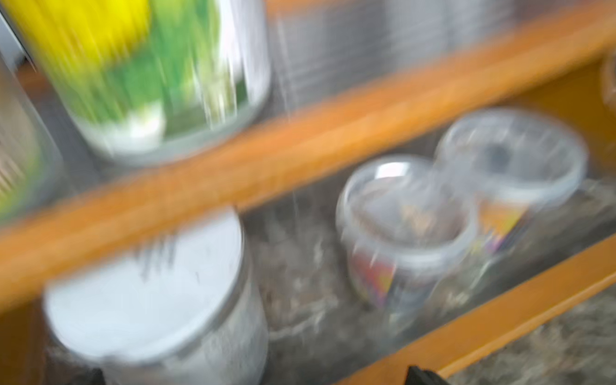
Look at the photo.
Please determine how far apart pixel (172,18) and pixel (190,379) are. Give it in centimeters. Best guess: 11.9 cm.
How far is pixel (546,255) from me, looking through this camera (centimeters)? 25.2 cm, roughly.
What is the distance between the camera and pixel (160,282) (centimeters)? Around 10.5 cm.
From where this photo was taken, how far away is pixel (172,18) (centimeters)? That's 7.8 cm.
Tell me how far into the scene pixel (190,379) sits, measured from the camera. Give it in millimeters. The camera is 115 mm from pixel (190,379).
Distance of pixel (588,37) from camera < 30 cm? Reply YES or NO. YES.
